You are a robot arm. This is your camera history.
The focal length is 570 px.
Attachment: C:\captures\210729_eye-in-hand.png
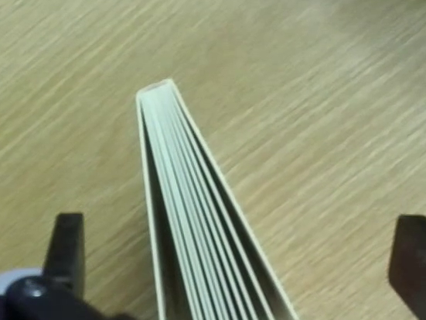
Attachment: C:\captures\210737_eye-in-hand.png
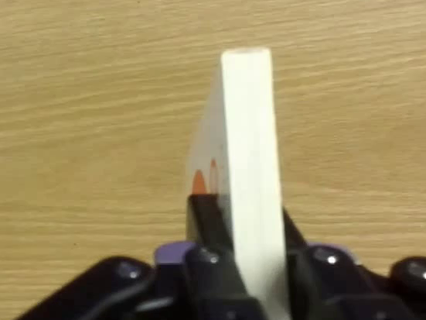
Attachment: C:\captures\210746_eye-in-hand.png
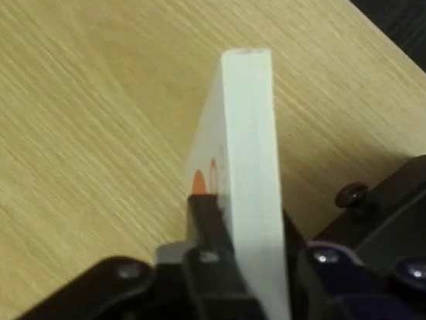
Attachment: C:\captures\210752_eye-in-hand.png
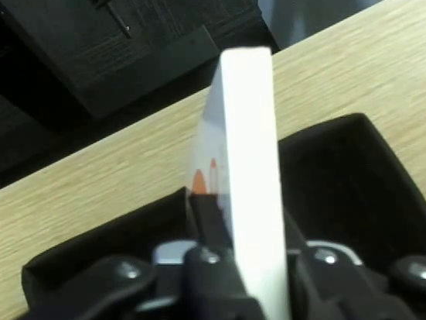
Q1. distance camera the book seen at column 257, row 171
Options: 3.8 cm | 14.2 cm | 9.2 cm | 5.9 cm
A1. 14.2 cm

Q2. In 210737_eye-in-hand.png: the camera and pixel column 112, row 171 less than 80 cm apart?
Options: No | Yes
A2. Yes

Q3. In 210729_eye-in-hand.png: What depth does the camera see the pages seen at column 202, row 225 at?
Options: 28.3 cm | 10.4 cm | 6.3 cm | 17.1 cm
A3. 17.1 cm

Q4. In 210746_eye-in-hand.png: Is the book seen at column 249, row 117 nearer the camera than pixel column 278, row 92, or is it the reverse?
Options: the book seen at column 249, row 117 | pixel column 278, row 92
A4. the book seen at column 249, row 117

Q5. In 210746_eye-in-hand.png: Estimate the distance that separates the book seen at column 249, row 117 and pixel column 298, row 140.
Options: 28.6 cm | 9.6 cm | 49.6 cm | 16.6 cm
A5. 28.6 cm

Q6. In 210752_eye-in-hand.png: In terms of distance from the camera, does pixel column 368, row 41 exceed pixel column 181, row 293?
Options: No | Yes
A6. Yes

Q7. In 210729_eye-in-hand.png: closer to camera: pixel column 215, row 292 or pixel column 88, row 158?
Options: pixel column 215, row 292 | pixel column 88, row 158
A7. pixel column 215, row 292

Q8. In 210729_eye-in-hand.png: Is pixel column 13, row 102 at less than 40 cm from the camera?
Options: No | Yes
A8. Yes

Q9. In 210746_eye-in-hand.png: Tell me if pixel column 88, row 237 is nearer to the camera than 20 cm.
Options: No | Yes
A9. No

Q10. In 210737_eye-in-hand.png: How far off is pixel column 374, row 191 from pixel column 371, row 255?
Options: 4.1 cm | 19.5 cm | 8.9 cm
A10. 4.1 cm

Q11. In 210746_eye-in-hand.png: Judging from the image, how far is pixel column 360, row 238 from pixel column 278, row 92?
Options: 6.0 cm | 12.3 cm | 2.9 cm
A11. 12.3 cm

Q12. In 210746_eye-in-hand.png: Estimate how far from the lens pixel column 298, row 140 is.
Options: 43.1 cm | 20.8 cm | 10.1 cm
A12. 43.1 cm

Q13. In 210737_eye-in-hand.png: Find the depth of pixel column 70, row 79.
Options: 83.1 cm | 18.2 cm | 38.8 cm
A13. 38.8 cm

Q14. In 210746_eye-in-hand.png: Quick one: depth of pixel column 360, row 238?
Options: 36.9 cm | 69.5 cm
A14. 36.9 cm

